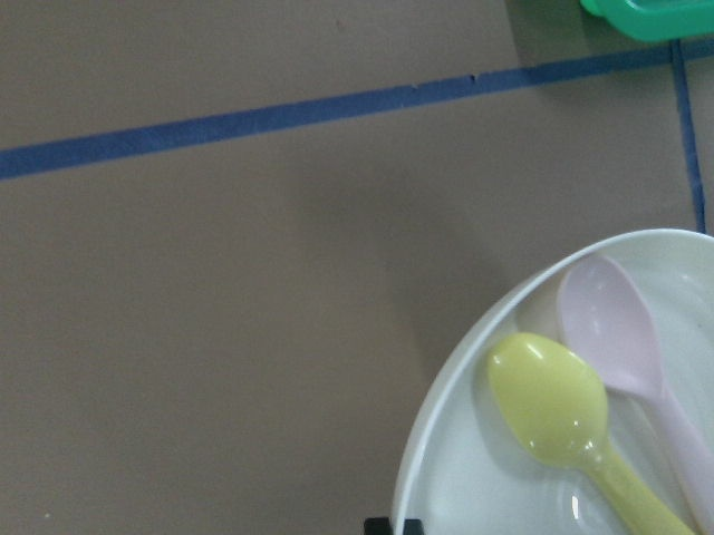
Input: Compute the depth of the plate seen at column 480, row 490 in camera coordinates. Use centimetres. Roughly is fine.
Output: 18 centimetres
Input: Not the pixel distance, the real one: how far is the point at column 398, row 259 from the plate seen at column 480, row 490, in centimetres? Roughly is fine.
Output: 13 centimetres
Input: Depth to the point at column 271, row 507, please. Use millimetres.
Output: 266 millimetres
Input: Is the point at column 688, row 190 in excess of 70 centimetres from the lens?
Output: no
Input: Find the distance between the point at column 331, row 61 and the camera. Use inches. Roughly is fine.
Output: 10 inches
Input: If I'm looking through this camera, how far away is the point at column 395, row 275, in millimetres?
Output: 283 millimetres
